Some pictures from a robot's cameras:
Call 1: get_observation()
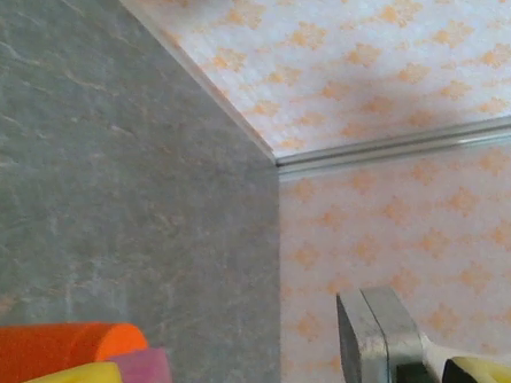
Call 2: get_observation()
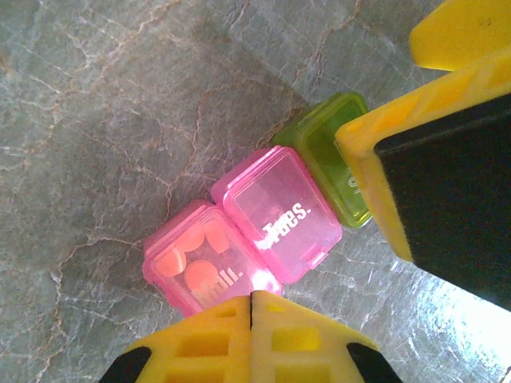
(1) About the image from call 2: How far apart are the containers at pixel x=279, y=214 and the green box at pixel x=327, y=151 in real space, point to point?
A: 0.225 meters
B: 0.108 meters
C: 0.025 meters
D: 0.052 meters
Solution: C: 0.025 meters
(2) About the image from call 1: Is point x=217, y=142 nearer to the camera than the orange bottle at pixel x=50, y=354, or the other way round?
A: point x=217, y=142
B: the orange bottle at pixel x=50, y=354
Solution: B: the orange bottle at pixel x=50, y=354
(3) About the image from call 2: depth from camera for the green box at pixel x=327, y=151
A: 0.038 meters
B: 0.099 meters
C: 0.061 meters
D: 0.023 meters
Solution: B: 0.099 meters
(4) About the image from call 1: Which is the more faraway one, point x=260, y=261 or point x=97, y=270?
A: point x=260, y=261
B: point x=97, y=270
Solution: A: point x=260, y=261
